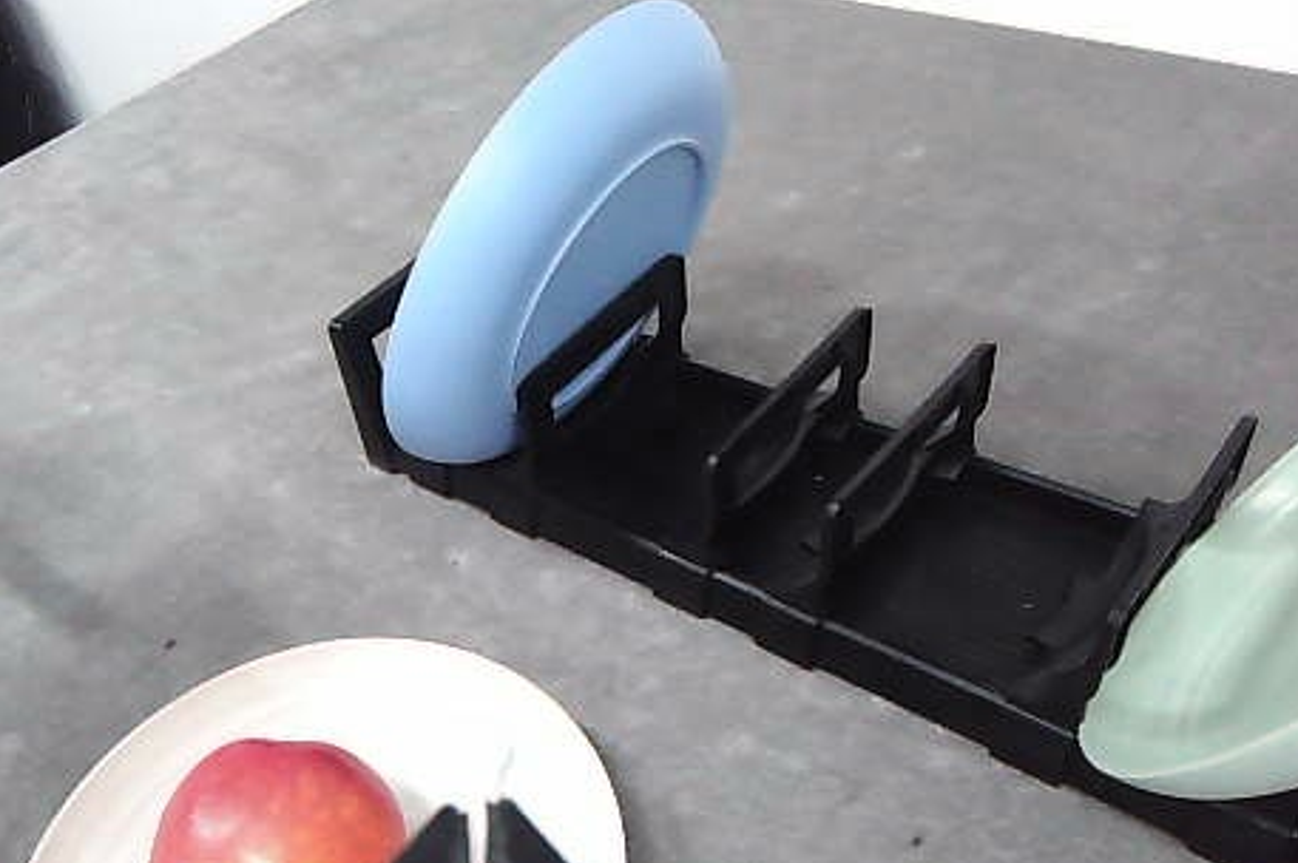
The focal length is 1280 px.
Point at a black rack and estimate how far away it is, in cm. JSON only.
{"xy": [955, 583], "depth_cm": 47.0}
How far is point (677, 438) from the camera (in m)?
0.554
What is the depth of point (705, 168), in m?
0.506
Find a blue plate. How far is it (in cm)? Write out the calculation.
Location: (583, 185)
Endpoints: (387, 417), (714, 46)
Apparent size = sqrt((714 - 387)**2 + (417 - 46)**2) = 495 px
Real size ~ 18.0 cm
Distance = focal length * real size / apparent size = 1280 * 18.0 / 495 = 46.5 cm
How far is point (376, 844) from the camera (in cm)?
37.5
